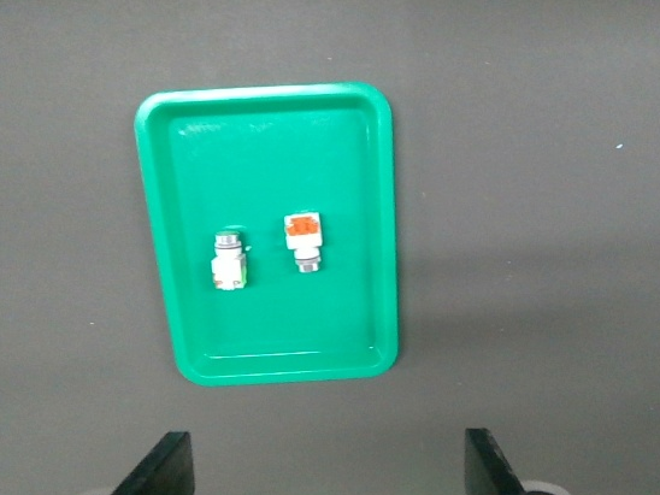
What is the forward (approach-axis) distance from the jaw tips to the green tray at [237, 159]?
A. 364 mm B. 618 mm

A

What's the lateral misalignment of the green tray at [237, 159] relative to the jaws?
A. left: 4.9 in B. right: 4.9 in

A

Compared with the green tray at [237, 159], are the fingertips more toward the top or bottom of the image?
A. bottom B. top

A

